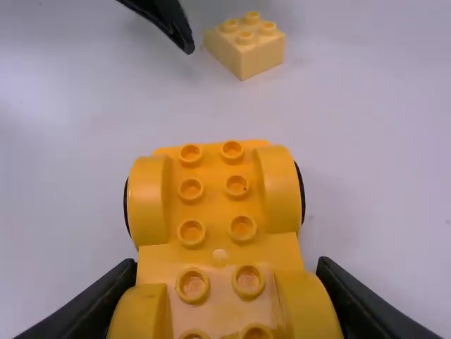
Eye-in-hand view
- Operator question: is the block at column 248, row 45 on the right of the gripper? Write 1 for yes and 0 for no.
- 1
- For the block at column 248, row 45, give the up-or-down offset from the gripper's boresight in the wrist image.
- up 0.069 metres
- If we only count the gripper's forward direction, how far is the block at column 248, row 45 from the fingertips?
- 0.102 metres
